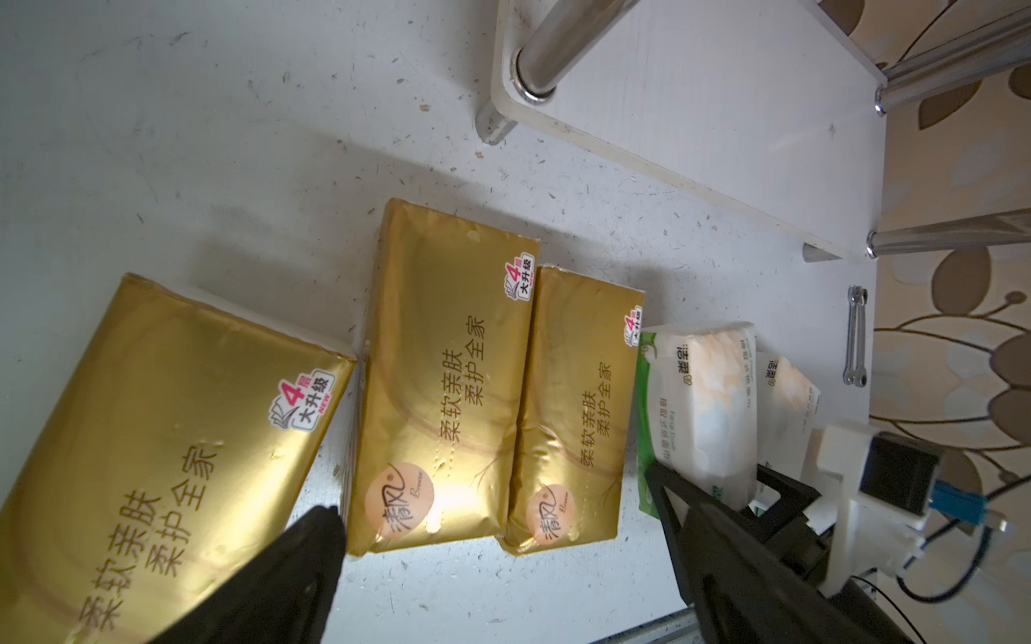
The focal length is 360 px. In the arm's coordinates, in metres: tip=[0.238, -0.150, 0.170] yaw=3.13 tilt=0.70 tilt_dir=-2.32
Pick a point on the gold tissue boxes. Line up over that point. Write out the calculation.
Gold tissue boxes: pixel (445, 379)
Where the gripper would land: (426, 442)
Offset right in the picture ~ 0.010 m
Offset up in the picture ~ 0.027 m
Picture right, in the arm's axes = (cos(yaw), sin(yaw)) = (cos(3.13), sin(3.13)) = (-1.000, 0.012)
Picture up, in the arm's axes = (-sin(yaw), cos(yaw)) = (-0.012, -1.000)
Move = offset right * picture right + offset up * picture up = 0.010 * (-1.000, 0.012) + 0.027 * (-0.012, -1.000) = (-0.010, -0.027) m
Target = tip + move = (0.238, -0.150) + (-0.010, -0.027) = (0.228, -0.177) m
Length of the move = sqrt((-0.010)**2 + (-0.027)**2) = 0.029 m
Already lined up (within 0.02 m)? 0.029 >= 0.02, so no
